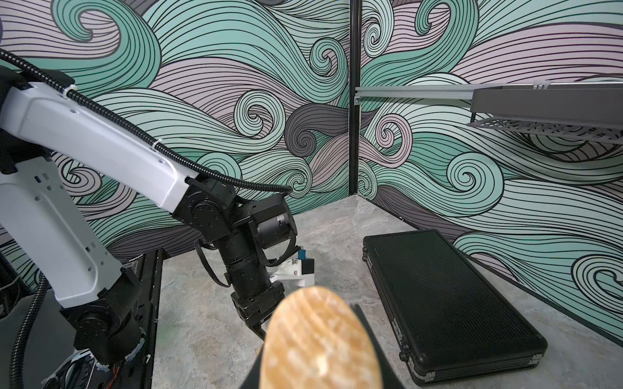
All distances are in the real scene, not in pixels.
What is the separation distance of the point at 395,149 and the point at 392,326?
55.2 centimetres

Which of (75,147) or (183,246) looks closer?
(75,147)

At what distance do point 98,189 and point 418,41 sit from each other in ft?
3.08

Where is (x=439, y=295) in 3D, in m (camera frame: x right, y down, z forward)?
(0.236, 0.184, 0.420)

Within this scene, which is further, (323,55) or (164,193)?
(323,55)

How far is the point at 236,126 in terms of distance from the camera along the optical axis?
2.250 ft

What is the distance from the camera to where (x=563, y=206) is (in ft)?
1.48

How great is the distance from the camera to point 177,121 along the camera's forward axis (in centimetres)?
60.3

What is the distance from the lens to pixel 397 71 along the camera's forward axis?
698 mm

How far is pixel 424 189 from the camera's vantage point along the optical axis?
0.72 meters

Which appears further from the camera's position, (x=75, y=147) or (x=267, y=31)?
(x=267, y=31)

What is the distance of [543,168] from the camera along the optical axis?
0.46 metres

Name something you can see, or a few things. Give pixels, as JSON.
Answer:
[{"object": "hammer", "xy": [320, 340]}]

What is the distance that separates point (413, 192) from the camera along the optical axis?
75.9 cm

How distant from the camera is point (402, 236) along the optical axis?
0.58m

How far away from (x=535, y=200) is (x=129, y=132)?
29.76 inches

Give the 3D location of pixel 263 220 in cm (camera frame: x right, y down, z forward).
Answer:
(-8.3, 4.1, 34.0)

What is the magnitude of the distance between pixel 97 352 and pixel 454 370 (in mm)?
556
